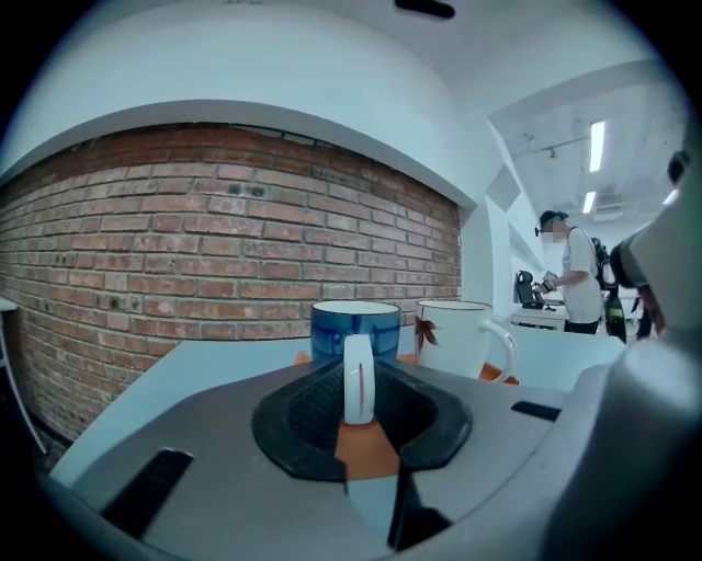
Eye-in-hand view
Need depth of the blue cup at column 354, row 327 from the camera. -> Its depth is about 110 millimetres.
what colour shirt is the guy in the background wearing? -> white
Tell which is farther away: the white cup at column 455, row 336 or the spot at column 346, row 164. -> The spot at column 346, row 164 is the farther one.
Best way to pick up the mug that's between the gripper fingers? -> Close the fingers on its handle and lift slowly, keeping it upright.
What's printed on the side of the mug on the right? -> It has a reddish-brown leaf-like design.
